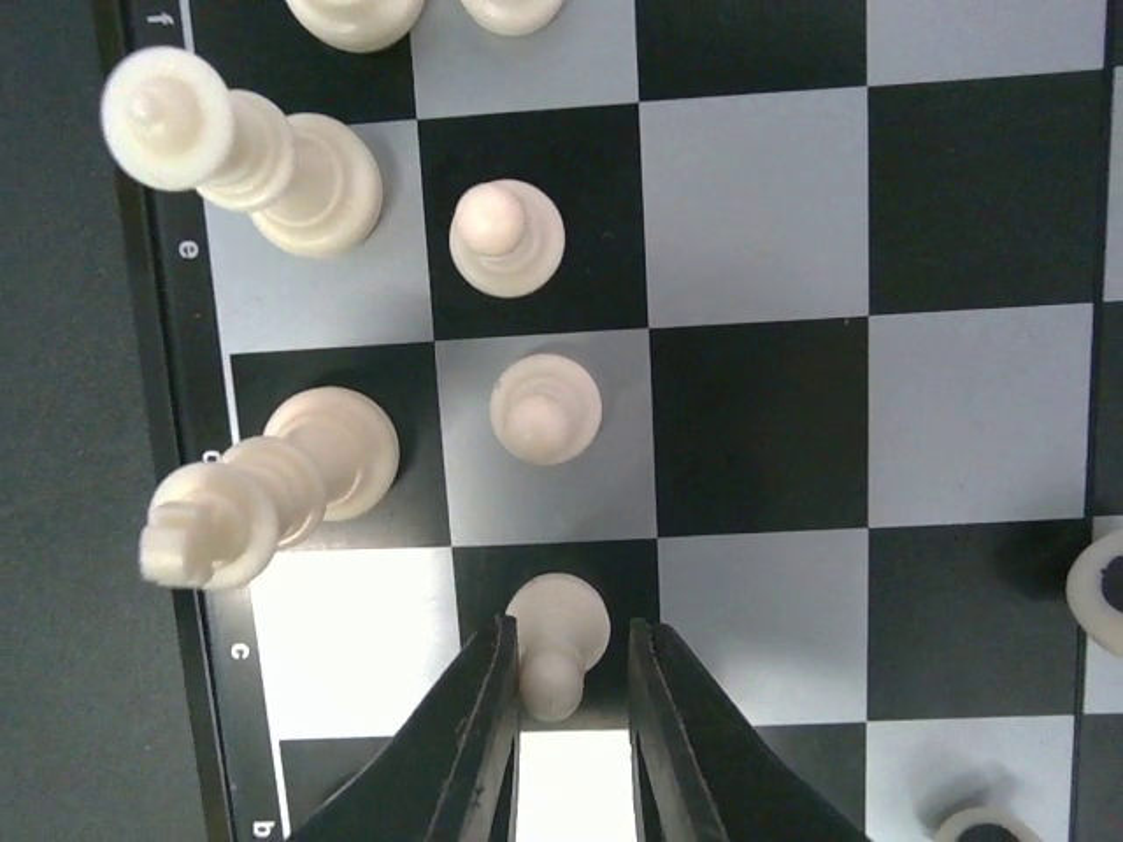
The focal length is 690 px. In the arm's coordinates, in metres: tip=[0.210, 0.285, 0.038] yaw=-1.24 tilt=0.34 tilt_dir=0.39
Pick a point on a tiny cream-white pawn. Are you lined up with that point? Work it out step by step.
Tiny cream-white pawn: pixel (548, 411)
Spot straight below the gripper: (574, 661)
Gap right in the image: about -0.003 m
Gap up in the image: about 0.036 m
Image right, in the arm's axes = (cos(yaw), sin(yaw)) = (cos(-1.24), sin(-1.24)) = (0.325, -0.946)
Image up, in the arm's axes = (-sin(yaw), cos(yaw)) = (0.946, 0.325)
Move = gap right * image right + gap up * image up = -0.003 * (0.325, -0.946) + 0.036 * (0.946, 0.325) = (0.033, 0.015) m
Target = tip + move = (0.210, 0.285) + (0.033, 0.015) = (0.243, 0.300) m
Distance to move = sqrt(0.033^2 + 0.015^2) = 0.036 m
Lined up (within 0.02 m)? 0.036 >= 0.02, so no
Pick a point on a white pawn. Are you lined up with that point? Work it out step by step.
White pawn: pixel (558, 609)
Spot straight below the gripper: (574, 661)
Gap right in the image: about -0.002 m
Gap up in the image: about 0.005 m
Image right, in the arm's axes = (cos(yaw), sin(yaw)) = (cos(-1.24), sin(-1.24)) = (0.325, -0.946)
Image up, in the arm's axes = (-sin(yaw), cos(yaw)) = (0.946, 0.325)
Move = gap right * image right + gap up * image up = -0.002 * (0.325, -0.946) + 0.005 * (0.946, 0.325) = (0.004, 0.004) m
Target = tip + move = (0.210, 0.285) + (0.004, 0.004) = (0.214, 0.289) m
Distance to move = sqrt(0.004^2 + 0.004^2) = 0.006 m
Lined up (within 0.02 m)? 0.006 < 0.02, so yes
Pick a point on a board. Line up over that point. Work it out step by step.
Board: pixel (839, 311)
Spot straight below the gripper: (574, 661)
Gap right in the image: about 0.038 m
Gap up in the image: about 0.048 m
Image right, in the arm's axes = (cos(yaw), sin(yaw)) = (cos(-1.24), sin(-1.24)) = (0.325, -0.946)
Image up, in the arm's axes = (-sin(yaw), cos(yaw)) = (0.946, 0.325)
Move = gap right * image right + gap up * image up = 0.038 * (0.325, -0.946) + 0.048 * (0.946, 0.325) = (0.058, -0.020) m
Target = tip + move = (0.210, 0.285) + (0.058, -0.020) = (0.268, 0.265) m
Distance to move = sqrt(0.058^2 + (-0.020)^2) = 0.061 m
Lined up already (within 0.02 m)? 0.061 >= 0.02, so no
